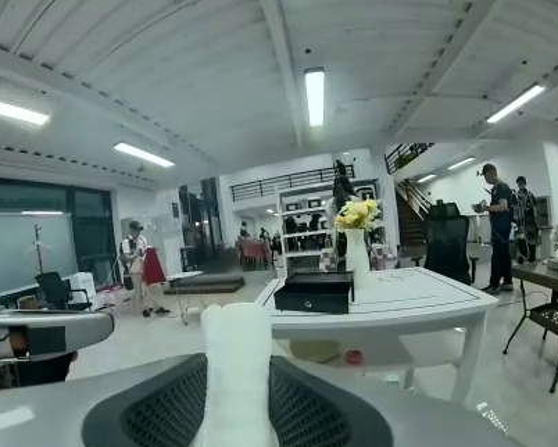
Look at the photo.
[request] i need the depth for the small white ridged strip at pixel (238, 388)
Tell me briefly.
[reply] 0.08 m or so.
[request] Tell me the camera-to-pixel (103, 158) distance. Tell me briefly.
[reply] It's 3.08 m away.
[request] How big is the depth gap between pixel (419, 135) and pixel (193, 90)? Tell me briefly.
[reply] Around 1.74 m, I think.
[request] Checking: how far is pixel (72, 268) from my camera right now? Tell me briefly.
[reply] 2.70 m, roughly.
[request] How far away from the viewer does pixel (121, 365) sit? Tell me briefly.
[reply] 1.36 m, roughly.
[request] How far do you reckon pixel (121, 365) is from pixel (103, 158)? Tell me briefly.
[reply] Roughly 3.62 m in a straight line.
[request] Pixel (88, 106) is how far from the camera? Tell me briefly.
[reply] Pixel (88, 106) sits about 1.65 m away.
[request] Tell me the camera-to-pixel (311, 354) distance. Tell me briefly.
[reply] Roughly 0.63 m.
